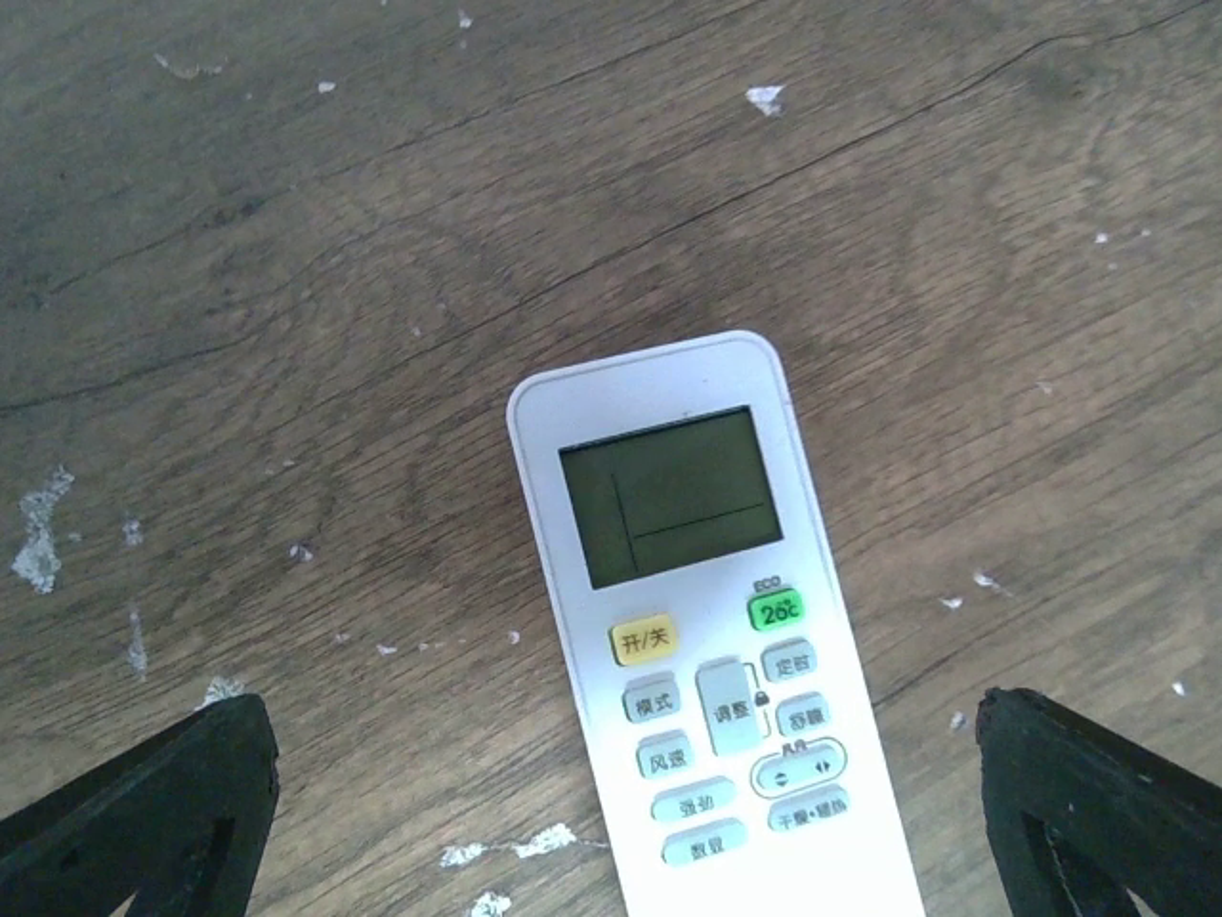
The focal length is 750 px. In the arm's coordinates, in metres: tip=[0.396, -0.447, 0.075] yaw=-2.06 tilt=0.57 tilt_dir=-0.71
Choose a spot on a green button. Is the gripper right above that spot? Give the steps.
Green button: pixel (774, 610)
Going straight down, the gripper lands at: (592, 684)
Offset right in the image ≈ 0.034 m
Offset up in the image ≈ 0.013 m
Image right, in the arm's axes = (cos(yaw), sin(yaw)) = (cos(-2.06), sin(-2.06)) = (-0.470, -0.883)
Image up, in the arm's axes = (-sin(yaw), cos(yaw)) = (0.883, -0.470)
Move = offset right × image right + offset up × image up = 0.034 × (-0.470, -0.883) + 0.013 × (0.883, -0.470) = (-0.005, -0.036) m
Target = tip + move = (0.396, -0.447) + (-0.005, -0.036) = (0.391, -0.483) m
Distance to move = √((-0.005)² + (-0.036)²) = 0.036 m
Lined up (within 0.02 m)? 0.036 ≥ 0.02, so no
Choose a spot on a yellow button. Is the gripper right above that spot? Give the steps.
Yellow button: pixel (646, 639)
Going straight down, the gripper lands at: (592, 684)
Offset right in the image ≈ 0.010 m
Offset up in the image ≈ 0.007 m
Image right, in the arm's axes = (cos(yaw), sin(yaw)) = (cos(-2.06), sin(-2.06)) = (-0.470, -0.883)
Image up, in the arm's axes = (-sin(yaw), cos(yaw)) = (0.883, -0.470)
Move = offset right × image right + offset up × image up = 0.010 × (-0.470, -0.883) + 0.007 × (0.883, -0.470) = (0.001, -0.012) m
Target = tip + move = (0.396, -0.447) + (0.001, -0.012) = (0.397, -0.459) m
Distance to move = √(0.001² + (-0.012)²) = 0.012 m
Lined up (within 0.02 m)? 0.012 < 0.02, so yes
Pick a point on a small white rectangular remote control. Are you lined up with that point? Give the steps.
Small white rectangular remote control: pixel (711, 650)
Going straight down, the gripper lands at: (592, 684)
Offset right in the image ≈ 0.022 m
Offset up in the image ≈ 0.005 m
Image right, in the arm's axes = (cos(yaw), sin(yaw)) = (cos(-2.06), sin(-2.06)) = (-0.470, -0.883)
Image up, in the arm's axes = (-sin(yaw), cos(yaw)) = (0.883, -0.470)
Move = offset right × image right + offset up × image up = 0.022 × (-0.470, -0.883) + 0.005 × (0.883, -0.470) = (-0.006, -0.022) m
Target = tip + move = (0.396, -0.447) + (-0.006, -0.022) = (0.390, -0.469) m
Distance to move = √((-0.006)² + (-0.022)²) = 0.023 m
Lined up (within 0.02 m)? 0.023 ≥ 0.02, so no
